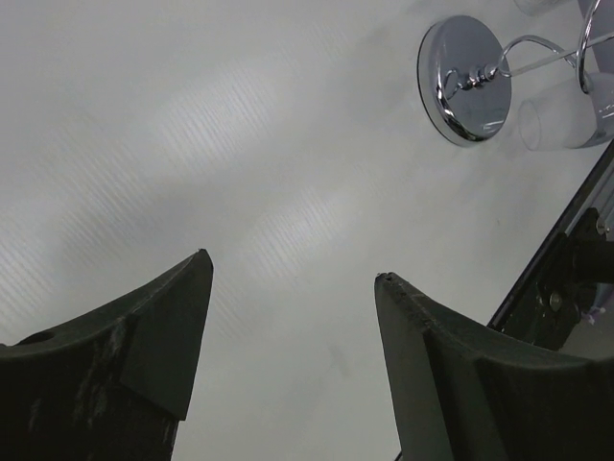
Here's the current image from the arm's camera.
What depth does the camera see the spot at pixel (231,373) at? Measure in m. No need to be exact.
0.30 m
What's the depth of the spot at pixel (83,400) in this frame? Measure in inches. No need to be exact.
3 in
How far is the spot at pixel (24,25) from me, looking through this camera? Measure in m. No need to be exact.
0.23 m
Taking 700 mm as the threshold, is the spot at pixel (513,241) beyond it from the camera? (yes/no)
No
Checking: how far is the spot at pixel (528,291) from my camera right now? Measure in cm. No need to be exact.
52 cm
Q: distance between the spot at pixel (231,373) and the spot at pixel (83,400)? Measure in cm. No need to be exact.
25 cm
